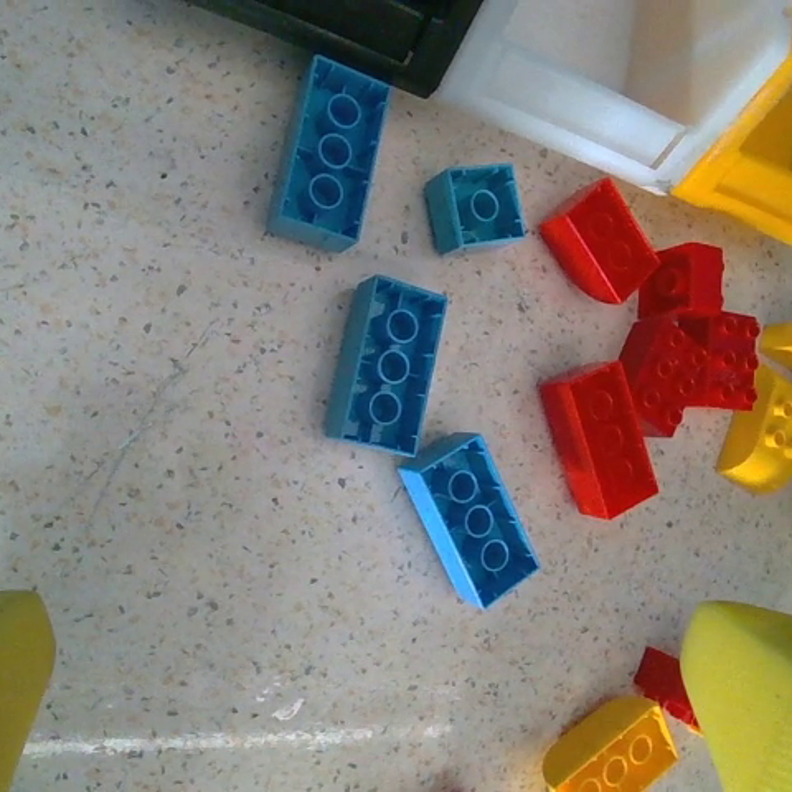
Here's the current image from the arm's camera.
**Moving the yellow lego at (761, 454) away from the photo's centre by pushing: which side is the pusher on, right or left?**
left

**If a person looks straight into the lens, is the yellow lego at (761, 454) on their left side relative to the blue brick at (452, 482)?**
yes

